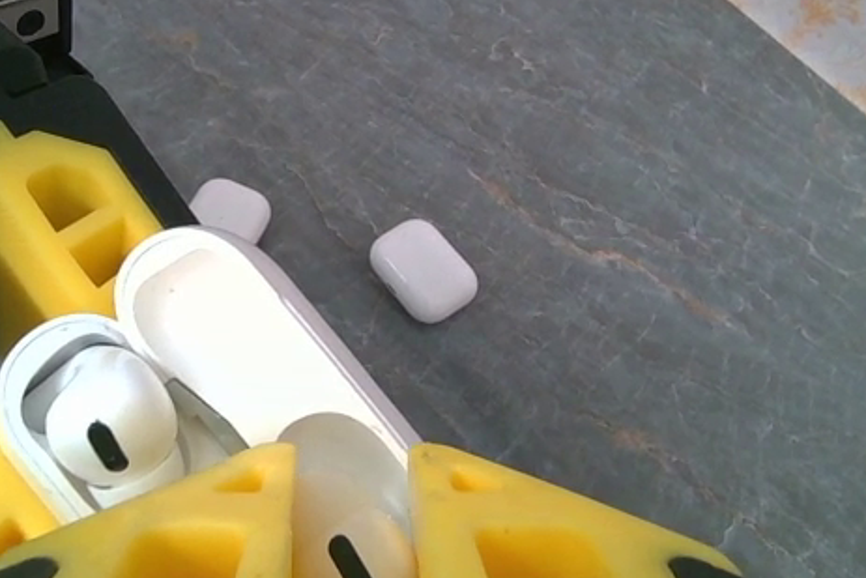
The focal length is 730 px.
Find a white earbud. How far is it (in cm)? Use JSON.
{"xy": [109, 423], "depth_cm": 8.7}
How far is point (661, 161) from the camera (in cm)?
49.9
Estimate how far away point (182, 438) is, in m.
0.098
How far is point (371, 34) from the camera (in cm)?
54.0
